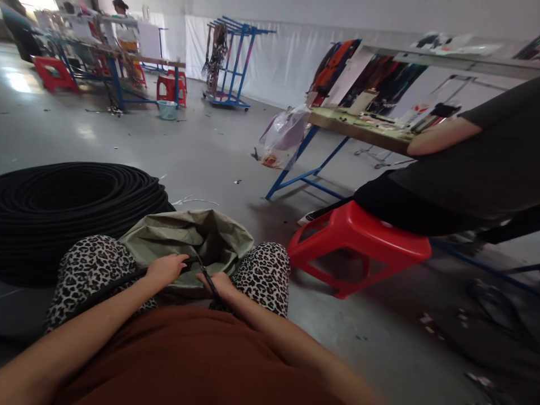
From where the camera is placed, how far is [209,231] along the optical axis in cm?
82.9

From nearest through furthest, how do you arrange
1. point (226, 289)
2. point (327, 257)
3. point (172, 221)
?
1. point (226, 289)
2. point (172, 221)
3. point (327, 257)

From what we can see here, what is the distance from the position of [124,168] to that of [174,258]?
0.74 meters

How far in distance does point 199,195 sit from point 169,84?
2.66 metres

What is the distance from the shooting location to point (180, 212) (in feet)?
2.26

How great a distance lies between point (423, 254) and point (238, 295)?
672 mm

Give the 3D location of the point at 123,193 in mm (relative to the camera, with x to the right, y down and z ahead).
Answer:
(-642, -54, 661)

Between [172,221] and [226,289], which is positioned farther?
[172,221]

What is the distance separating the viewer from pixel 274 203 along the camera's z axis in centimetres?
146.5

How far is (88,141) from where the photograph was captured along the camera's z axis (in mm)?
1224

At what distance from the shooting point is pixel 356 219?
31.15 inches

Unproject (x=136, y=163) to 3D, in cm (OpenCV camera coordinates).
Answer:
(-112.8, -44.4, 130.1)

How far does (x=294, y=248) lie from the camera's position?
951mm

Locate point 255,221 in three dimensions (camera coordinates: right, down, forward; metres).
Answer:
(-0.106, 0.172, 1.212)

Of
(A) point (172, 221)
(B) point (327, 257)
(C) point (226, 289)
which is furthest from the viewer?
(B) point (327, 257)

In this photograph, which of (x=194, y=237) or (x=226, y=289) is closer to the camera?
(x=226, y=289)

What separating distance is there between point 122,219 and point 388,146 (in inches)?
44.04

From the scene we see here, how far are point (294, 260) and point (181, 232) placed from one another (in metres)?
0.58

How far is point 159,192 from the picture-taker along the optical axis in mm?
792

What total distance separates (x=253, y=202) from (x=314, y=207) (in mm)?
529

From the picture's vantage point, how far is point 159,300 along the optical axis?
23.79 inches

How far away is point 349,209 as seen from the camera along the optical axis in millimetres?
838
